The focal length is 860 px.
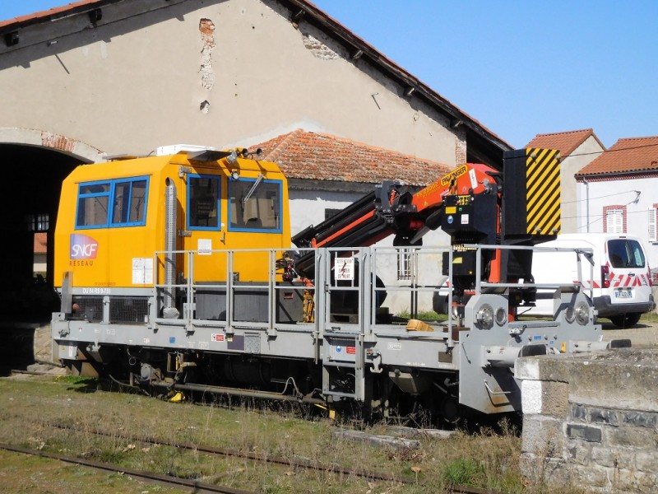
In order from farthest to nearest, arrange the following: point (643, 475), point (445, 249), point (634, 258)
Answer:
point (634, 258), point (445, 249), point (643, 475)

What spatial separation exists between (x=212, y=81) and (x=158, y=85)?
144cm

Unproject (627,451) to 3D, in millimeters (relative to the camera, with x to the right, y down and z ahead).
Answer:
(2308, 1582, 6668)

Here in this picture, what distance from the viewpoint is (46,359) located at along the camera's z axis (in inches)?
685

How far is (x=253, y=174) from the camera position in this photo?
12633 millimetres

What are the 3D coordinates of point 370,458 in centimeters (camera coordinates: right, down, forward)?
(40, 203, 830)

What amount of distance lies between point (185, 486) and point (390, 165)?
1473 cm

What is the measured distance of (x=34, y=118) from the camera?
16.8m

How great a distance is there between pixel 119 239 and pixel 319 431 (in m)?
4.42

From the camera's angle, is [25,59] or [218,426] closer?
[218,426]

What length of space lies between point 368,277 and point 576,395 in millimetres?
3167

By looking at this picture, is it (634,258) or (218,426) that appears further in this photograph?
(634,258)

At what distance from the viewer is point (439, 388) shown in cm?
943

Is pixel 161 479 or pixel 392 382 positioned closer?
pixel 161 479

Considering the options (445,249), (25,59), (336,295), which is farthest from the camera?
(25,59)

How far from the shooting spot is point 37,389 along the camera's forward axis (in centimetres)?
1405

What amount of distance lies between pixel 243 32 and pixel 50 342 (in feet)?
27.2

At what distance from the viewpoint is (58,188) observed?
2462cm

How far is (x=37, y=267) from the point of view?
60.7 metres

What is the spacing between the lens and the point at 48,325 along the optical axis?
18.1 meters

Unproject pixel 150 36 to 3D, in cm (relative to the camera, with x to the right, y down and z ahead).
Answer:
(-383, -452, 1853)

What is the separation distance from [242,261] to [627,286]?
11192 millimetres

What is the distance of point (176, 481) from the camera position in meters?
7.48
